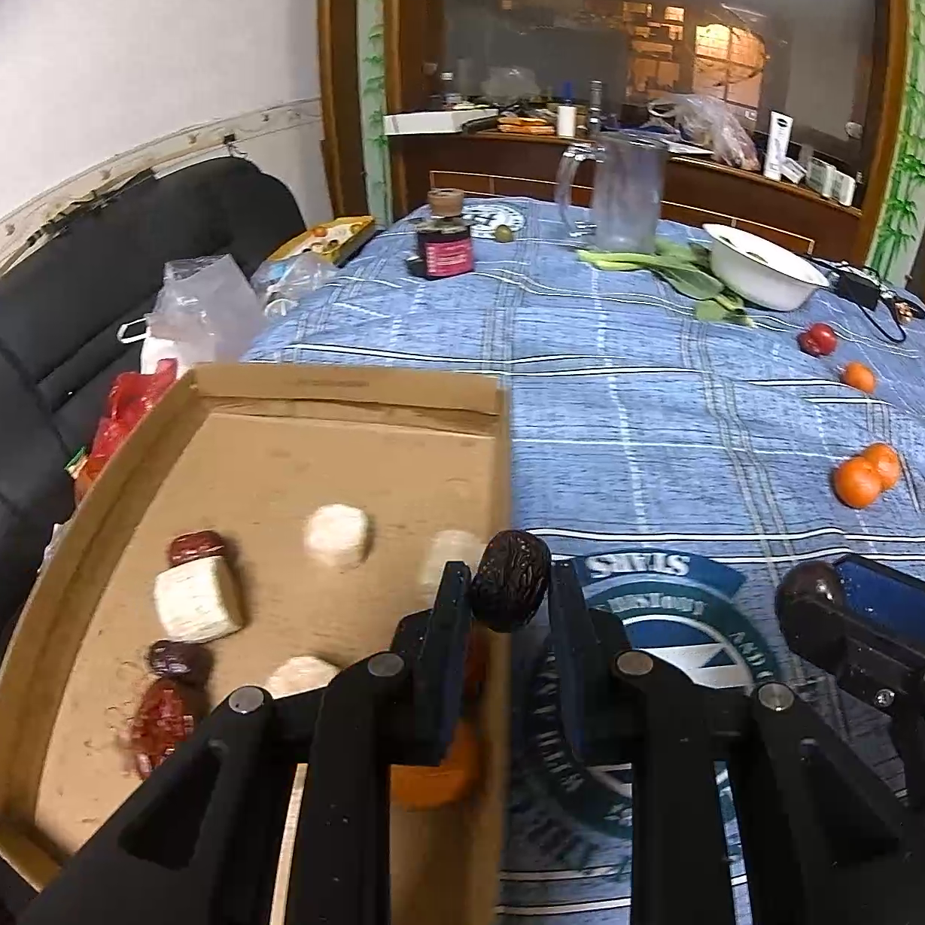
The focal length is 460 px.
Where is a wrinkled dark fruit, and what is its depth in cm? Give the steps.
Position in the image: (510, 593)
Edge pixels: (489, 629), (532, 534)
Apparent size = √((532 − 489)² + (629 − 534)²) = 104 px
Real size ≈ 2.8 cm
Depth = focal length × real size / apparent size = 460 × 2.8 / 104 = 12.4 cm
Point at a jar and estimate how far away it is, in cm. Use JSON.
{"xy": [445, 243], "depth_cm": 41.1}
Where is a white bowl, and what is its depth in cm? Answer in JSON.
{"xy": [765, 274], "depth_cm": 38.3}
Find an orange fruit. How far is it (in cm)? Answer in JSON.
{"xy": [428, 774], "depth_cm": 11.5}
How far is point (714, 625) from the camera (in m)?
0.187
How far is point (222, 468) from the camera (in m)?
0.233
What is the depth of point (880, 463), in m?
0.235
